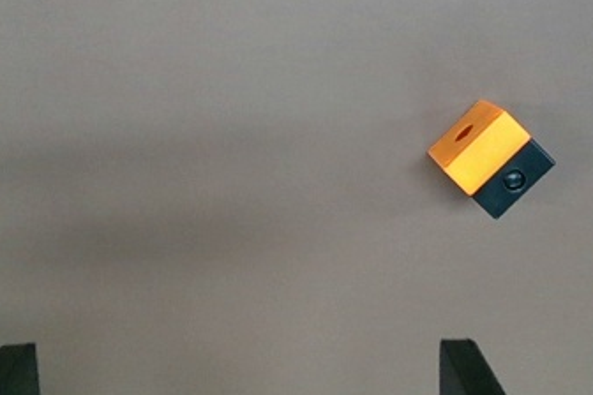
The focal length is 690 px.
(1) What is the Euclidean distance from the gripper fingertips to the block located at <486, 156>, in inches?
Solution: 17.5
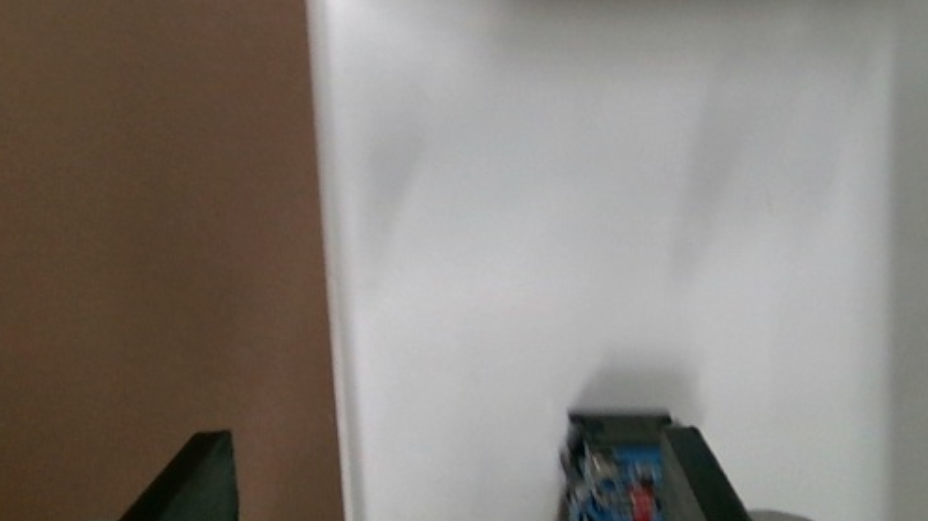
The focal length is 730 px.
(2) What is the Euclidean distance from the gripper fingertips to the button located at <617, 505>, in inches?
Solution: 3.2
